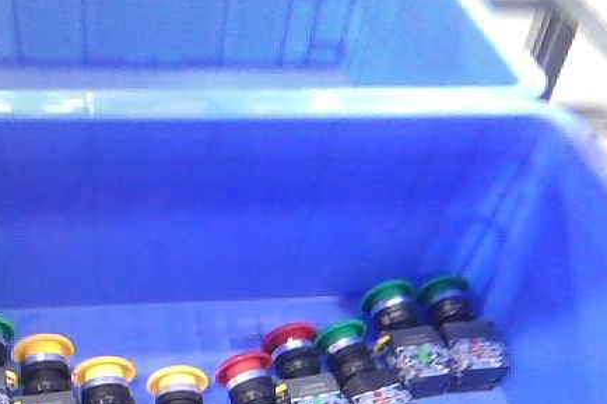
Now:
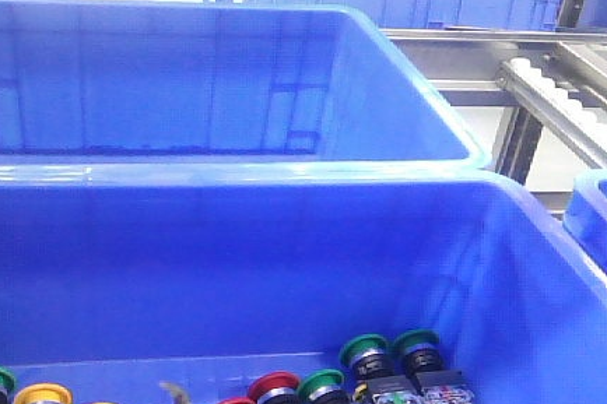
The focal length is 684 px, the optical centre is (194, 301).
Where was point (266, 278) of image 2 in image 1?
[285, 220]
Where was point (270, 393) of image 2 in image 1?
[286, 345]
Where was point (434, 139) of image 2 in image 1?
[477, 58]
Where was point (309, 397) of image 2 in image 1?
[328, 350]
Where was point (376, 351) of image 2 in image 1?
[402, 299]
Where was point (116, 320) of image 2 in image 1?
[122, 263]
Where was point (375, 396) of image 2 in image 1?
[399, 349]
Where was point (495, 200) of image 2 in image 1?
[546, 136]
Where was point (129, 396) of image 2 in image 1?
[136, 345]
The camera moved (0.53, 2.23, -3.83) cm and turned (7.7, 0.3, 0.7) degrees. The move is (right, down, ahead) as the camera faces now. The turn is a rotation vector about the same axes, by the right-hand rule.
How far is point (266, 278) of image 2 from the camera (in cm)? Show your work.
In image 1: (285, 220)
Lens distortion: small
Without the rotation = (285, 220) rotated by (-7.7, -0.3, -0.7) degrees = (280, 311)
Shift in y = 311 − 278 = 33 px
Pixels from centre = 311 − 301 = 10 px
Depth = (focal length × move down − pixels from centre × move ahead) ÷ shift = (684 × 2.23 − 10 × (-3.83)) ÷ 33 = (1525.32 − (-38.3)) ÷ 33 = 1563.62 ÷ 33 = 47.4 cm
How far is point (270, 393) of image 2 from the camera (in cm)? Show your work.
In image 1: (286, 345)
Lens distortion: small
Without the rotation = (286, 345) rotated by (-7.7, -0.3, -0.7) degrees = (285, 437)
Shift in y = 437 − 393 = 44 px
Pixels from centre = 437 − 301 = 136 px
Depth = (focal length × move down − pixels from centre × move ahead) ÷ shift = (684 × 2.23 − 136 × (-3.83)) ÷ 44 = (1525.32 − (-520.88)) ÷ 44 = 2046.2 ÷ 44 = 46.5 cm
